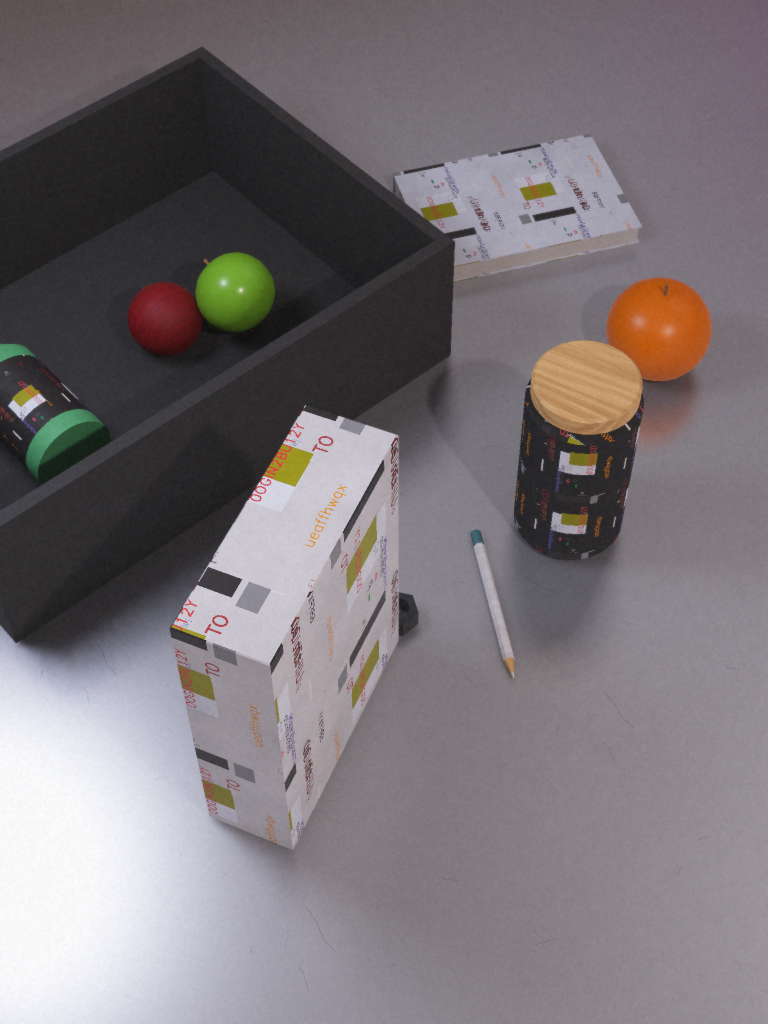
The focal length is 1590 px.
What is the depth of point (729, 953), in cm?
94.6
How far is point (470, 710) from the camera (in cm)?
104.6
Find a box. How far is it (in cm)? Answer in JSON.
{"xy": [293, 624], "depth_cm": 82.8}
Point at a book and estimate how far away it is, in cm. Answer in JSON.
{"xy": [522, 205], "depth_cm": 131.2}
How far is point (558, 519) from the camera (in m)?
1.077
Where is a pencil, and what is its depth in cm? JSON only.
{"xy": [493, 600], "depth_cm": 109.0}
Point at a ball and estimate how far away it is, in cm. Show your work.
Position in the image: (164, 319)
Edges: (127, 319), (201, 319)
Span in the image = 201 - 127 = 74 px
Actual span ≈ 5.6 cm
Distance = focal length × actual span / span in the image = 1590 × 5.6 / 74 = 120.3 cm
